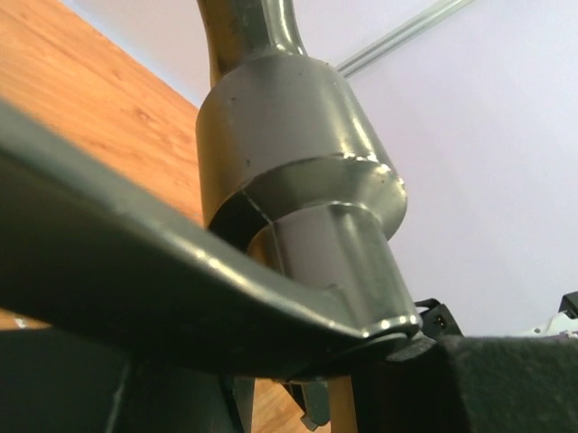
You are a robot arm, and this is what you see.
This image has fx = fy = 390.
**Question:** Which one is farther, camera-wise: the point at (155, 162) or the point at (195, 23)?
**Answer:** the point at (195, 23)

**Question:** Give me the range from the camera to the point at (536, 197).
**Answer:** 78.6cm

**Question:** Compared with the point at (412, 244), is the point at (458, 355) farther from the camera? True or false?
**Answer:** false

**Question:** What depth does the camera see the point at (499, 37) at?
**Answer:** 87.5cm

**Question:** What is the depth value of the point at (512, 120)?
**Answer:** 83.1cm

**Question:** How far off is the point at (412, 244) from the point at (195, 23)?
**Answer:** 62.2cm

**Question:** how far the point at (155, 162) from the point at (458, 355)
**Answer:** 58.6cm

